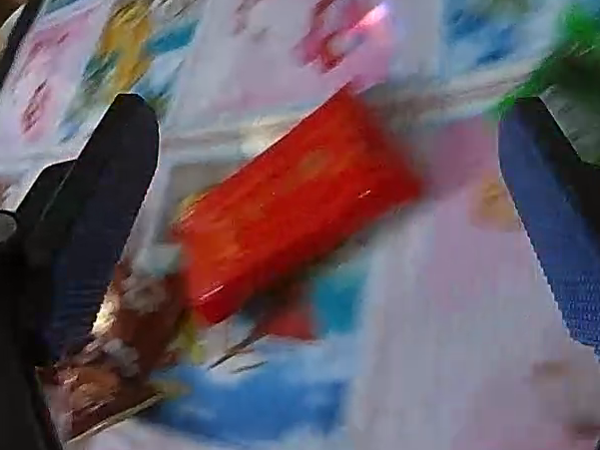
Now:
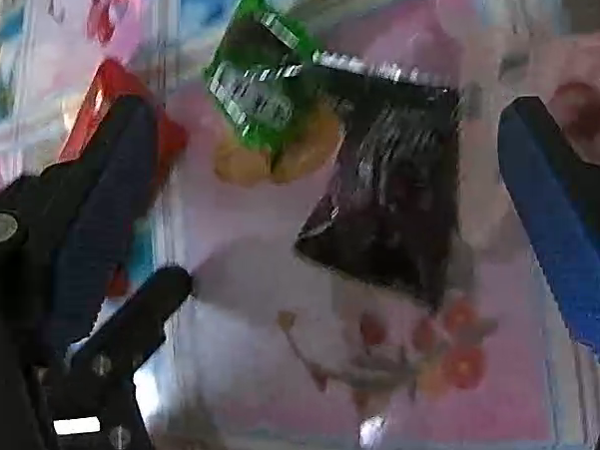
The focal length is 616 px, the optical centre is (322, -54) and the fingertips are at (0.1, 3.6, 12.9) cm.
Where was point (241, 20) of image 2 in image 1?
[559, 59]
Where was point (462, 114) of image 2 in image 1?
out of view
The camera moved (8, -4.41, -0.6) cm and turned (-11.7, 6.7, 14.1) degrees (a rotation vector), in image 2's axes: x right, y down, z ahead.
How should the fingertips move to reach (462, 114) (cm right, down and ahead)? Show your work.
Match in image 1: out of view, so can't triangulate
Estimated depth ≈ 14.2 cm
Right of the camera ≈ 3.4 cm
Down from the camera ≈ 4.1 cm
From the fingertips = (right, down, depth) − fingertips = (3.4, 4.1, 14.2) − (0.1, 3.6, 12.9) = (3.3, 0.5, 1.3) cm
Between the fingers? maybe
